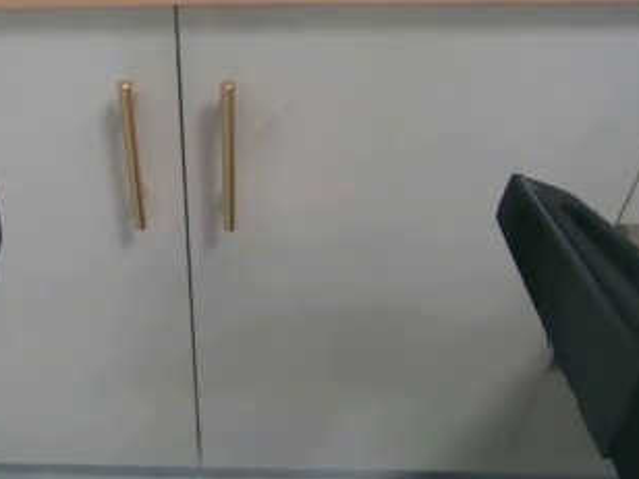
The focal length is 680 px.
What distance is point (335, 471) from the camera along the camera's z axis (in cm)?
105.7

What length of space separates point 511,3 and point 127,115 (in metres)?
0.294

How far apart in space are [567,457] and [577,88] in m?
0.586

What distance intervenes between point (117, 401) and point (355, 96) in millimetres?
492

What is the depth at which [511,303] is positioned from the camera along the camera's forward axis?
0.755 m

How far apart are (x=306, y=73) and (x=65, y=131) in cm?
20.8

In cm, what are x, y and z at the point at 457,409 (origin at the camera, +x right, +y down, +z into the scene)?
(16.5, 21.1, 88.2)

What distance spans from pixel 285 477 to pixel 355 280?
19.17 inches

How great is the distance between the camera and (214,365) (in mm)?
787

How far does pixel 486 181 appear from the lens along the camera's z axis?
0.639m

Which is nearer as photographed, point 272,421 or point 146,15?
point 146,15

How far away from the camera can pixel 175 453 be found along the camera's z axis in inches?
35.64

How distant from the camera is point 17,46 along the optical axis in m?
0.493

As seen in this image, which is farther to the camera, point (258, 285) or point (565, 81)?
point (258, 285)

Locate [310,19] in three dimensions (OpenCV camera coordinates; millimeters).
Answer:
(-9, -165, 512)

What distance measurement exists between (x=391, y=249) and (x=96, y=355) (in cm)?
35.3

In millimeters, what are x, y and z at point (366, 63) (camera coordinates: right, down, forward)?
(34, -139, 544)

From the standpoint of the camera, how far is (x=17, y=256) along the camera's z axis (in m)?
0.635

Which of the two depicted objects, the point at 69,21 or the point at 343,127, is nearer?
the point at 69,21

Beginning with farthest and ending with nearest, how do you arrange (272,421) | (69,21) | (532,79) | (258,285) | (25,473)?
(25,473) > (272,421) > (258,285) > (532,79) > (69,21)

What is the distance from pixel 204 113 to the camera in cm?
55.6

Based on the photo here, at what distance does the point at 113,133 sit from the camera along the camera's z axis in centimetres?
55.7

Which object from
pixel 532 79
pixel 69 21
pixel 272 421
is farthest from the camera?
pixel 272 421
